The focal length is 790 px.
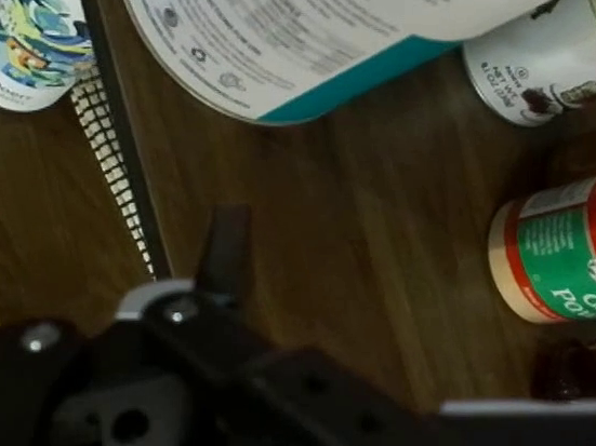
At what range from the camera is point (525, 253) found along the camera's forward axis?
0.987ft

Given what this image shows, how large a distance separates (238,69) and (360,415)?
16.3cm

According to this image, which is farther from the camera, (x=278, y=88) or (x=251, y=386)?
(x=278, y=88)

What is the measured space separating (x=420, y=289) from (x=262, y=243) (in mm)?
70

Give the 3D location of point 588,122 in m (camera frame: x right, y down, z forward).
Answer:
(0.136, -0.047, 0.364)

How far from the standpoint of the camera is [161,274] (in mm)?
245

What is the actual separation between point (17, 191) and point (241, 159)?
1.196ft

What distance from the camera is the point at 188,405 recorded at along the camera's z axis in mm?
115

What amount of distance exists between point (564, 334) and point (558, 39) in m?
0.122

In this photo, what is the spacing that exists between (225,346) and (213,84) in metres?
0.150

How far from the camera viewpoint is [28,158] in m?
0.587

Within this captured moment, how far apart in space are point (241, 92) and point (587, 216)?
13.0 cm

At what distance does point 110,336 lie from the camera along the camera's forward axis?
0.120m

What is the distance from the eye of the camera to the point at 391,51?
0.213m

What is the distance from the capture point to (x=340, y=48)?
21.4 cm

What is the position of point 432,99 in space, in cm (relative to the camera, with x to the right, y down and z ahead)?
(5.5, -5.0, 31.8)

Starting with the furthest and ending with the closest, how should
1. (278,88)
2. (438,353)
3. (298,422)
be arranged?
1. (438,353)
2. (278,88)
3. (298,422)

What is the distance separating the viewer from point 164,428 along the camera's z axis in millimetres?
120

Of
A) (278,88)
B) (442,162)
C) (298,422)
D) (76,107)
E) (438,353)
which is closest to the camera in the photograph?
(298,422)

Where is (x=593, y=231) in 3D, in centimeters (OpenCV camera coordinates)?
(10.4, 0.3, 27.6)

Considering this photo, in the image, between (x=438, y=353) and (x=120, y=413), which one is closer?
(x=120, y=413)

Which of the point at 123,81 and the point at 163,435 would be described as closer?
the point at 163,435

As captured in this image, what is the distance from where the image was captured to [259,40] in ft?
0.727
